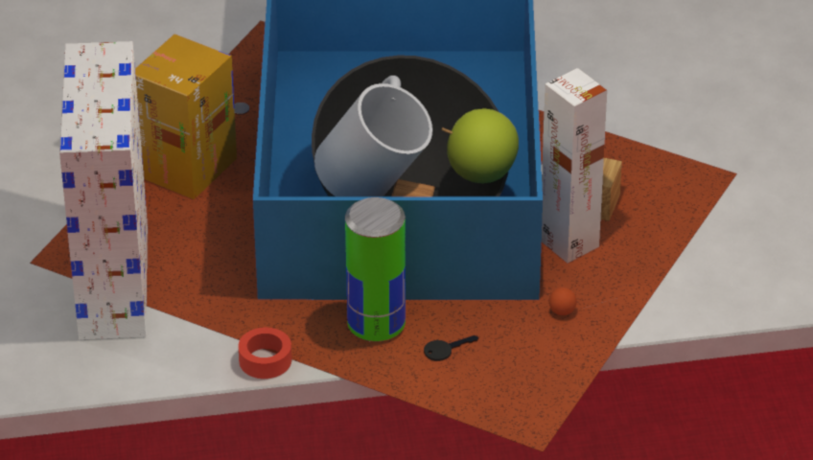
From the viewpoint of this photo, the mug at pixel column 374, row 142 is 8.6 ft away.
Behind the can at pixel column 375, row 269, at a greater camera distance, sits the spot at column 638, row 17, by 1.4 ft.
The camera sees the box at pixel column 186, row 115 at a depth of 9.0 ft.
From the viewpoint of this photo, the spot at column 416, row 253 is 8.8 ft away.
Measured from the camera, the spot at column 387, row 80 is 8.9 ft away.
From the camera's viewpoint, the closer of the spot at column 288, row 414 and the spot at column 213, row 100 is the spot at column 213, row 100.
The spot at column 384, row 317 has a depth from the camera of 8.7 ft.
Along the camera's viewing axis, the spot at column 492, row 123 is 8.9 ft out.
